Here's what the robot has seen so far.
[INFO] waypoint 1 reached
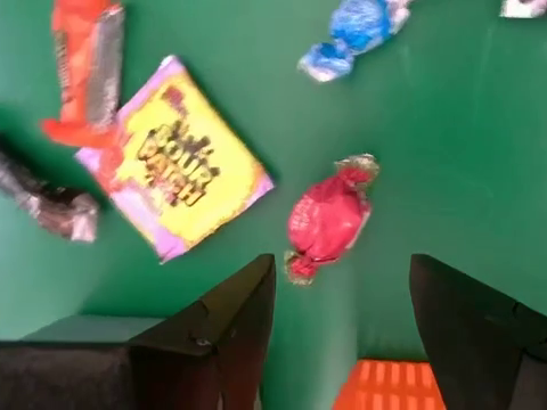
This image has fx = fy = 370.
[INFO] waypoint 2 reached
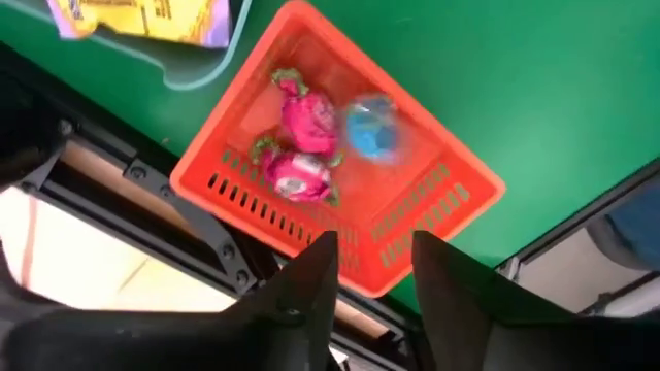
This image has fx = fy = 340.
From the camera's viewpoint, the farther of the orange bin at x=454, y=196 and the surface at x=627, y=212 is the surface at x=627, y=212.
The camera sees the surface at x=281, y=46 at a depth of seventeen centimetres.
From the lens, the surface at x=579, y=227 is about twenty-eight centimetres away.
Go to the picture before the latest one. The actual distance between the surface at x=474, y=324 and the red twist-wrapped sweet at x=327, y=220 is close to nine centimetres.
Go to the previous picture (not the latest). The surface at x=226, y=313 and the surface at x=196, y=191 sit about twelve centimetres from each other.
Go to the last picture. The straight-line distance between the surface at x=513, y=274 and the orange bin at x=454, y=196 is thirteen centimetres.
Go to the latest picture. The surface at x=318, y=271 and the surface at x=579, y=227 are twenty-nine centimetres apart.
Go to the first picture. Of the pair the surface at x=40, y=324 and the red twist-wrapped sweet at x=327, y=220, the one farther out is the surface at x=40, y=324.
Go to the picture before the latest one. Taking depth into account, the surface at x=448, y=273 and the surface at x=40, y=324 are twenty-eight centimetres apart.
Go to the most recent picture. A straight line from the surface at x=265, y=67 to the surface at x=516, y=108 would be seventeen centimetres long.
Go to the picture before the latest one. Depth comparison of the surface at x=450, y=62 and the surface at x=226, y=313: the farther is the surface at x=450, y=62.
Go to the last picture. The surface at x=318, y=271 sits seven centimetres from the camera.
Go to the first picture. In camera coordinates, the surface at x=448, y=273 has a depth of nine centimetres.
